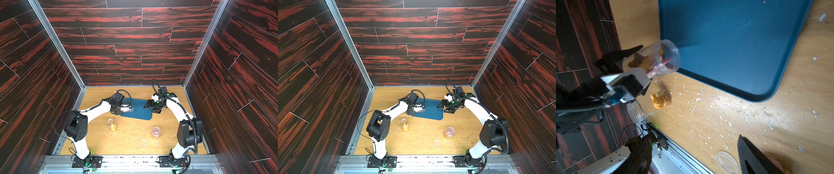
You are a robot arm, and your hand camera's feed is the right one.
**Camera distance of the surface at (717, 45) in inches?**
8.5

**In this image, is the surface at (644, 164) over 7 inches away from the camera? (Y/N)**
N.

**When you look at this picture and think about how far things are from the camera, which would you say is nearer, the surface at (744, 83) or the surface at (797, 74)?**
surface at (797, 74)

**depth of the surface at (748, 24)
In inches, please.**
6.8

